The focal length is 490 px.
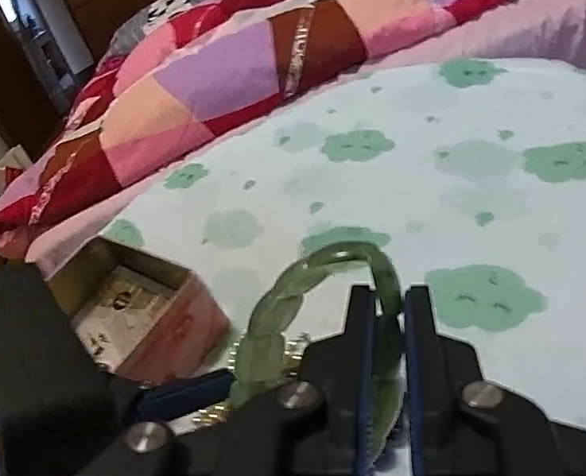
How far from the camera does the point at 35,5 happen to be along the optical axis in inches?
146.31

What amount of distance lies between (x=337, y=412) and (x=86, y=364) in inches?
2.41

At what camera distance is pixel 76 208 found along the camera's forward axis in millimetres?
933

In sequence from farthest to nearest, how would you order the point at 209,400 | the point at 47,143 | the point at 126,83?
the point at 47,143, the point at 126,83, the point at 209,400

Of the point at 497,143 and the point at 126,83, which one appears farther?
the point at 126,83

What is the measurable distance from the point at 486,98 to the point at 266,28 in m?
0.68

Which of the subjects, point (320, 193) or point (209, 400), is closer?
point (209, 400)

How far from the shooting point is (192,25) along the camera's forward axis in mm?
1111

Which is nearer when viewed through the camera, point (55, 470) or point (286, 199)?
point (55, 470)

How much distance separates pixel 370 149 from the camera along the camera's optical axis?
397mm

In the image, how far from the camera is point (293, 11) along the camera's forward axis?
955mm

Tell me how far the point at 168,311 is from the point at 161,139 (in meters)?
0.69

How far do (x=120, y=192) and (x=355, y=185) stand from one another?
674 millimetres

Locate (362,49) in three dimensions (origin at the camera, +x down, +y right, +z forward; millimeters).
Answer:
(-368, 130, 896)

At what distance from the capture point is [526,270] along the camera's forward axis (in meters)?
0.25

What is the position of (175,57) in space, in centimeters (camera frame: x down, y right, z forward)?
(-39.0, -27.5, 101.6)

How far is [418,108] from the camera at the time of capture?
410 mm

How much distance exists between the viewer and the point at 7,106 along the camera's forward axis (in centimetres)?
317.7

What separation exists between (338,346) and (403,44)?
921 mm

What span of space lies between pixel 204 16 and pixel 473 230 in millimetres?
1045

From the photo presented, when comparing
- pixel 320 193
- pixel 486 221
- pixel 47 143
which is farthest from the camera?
pixel 47 143

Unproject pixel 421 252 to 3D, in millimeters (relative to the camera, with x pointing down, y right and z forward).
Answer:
(10, 79, 295)

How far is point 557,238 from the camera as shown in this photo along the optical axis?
250 mm
